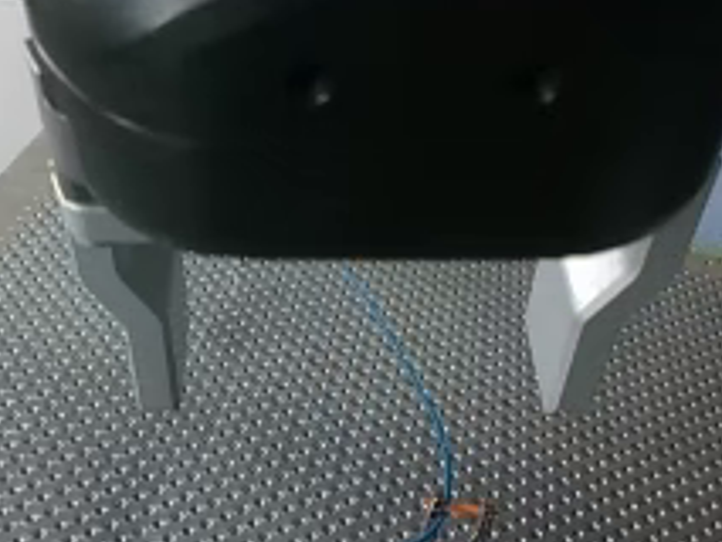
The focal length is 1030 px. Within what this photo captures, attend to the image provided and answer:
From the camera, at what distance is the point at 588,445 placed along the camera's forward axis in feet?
2.644

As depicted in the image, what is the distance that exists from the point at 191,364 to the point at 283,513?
17.0cm

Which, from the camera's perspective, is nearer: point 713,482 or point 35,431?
point 35,431

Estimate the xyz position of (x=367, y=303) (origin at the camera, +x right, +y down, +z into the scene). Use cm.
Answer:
(0.6, 2.9, 92.3)

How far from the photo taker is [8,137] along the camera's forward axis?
5.486 ft

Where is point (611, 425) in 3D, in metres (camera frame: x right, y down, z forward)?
(0.199, 0.124, 0.833)

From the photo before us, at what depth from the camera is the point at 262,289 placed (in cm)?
91.3

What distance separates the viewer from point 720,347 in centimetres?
95.5

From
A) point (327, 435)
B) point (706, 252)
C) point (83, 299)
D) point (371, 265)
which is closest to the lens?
point (327, 435)

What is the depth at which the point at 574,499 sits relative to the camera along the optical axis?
75.0cm

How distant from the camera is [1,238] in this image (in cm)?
91.3

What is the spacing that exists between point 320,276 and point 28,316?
0.266 m

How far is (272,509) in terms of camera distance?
2.264 ft

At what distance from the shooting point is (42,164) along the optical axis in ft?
3.398

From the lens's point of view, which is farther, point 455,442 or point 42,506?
point 455,442

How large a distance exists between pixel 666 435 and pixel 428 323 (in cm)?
21.5

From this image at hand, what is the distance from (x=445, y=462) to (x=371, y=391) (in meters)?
0.093
